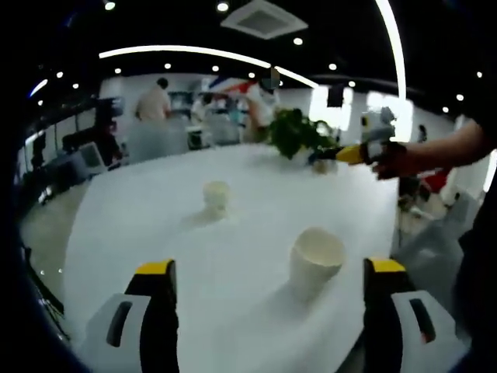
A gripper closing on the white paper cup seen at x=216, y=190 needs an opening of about 0.061m.
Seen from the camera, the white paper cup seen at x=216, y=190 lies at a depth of 0.390m.
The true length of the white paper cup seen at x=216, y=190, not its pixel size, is 0.091m.
